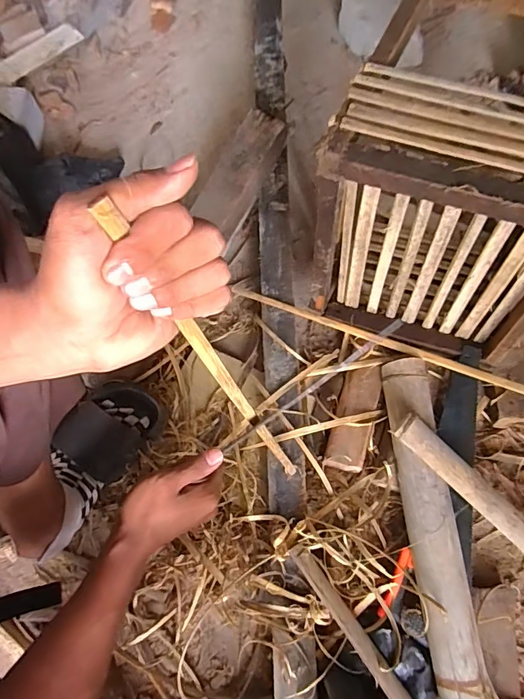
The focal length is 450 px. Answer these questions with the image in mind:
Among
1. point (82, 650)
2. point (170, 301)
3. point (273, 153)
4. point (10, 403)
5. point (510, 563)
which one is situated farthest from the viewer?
point (273, 153)

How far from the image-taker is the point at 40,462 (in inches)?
20.30

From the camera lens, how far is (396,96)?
49.8cm

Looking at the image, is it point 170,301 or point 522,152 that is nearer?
point 170,301

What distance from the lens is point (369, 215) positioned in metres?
0.550

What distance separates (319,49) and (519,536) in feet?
3.315

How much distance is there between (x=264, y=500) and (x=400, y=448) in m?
0.209

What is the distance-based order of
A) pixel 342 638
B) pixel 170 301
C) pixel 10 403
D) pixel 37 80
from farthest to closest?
pixel 37 80 > pixel 342 638 > pixel 10 403 > pixel 170 301

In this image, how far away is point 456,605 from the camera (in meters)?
0.509

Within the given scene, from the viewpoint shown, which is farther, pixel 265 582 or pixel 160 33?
pixel 160 33

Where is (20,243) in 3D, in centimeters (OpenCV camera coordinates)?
(-16.2, -6.7, 33.8)

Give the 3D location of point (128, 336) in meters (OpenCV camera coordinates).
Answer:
(-0.073, -0.003, 0.264)

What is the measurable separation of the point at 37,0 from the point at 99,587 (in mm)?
1241

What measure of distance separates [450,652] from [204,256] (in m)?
0.561

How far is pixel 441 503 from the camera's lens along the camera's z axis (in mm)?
568

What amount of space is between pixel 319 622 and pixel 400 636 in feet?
0.354

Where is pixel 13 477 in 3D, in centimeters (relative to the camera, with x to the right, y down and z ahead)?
(-26.9, 14.7, 50.2)

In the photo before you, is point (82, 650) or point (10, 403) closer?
point (82, 650)

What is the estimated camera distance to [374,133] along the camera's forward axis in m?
0.478

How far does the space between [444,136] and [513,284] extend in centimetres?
19.5

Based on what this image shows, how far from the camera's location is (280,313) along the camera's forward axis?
0.724 meters

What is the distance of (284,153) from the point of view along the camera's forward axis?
2.706ft

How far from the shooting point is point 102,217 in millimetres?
221
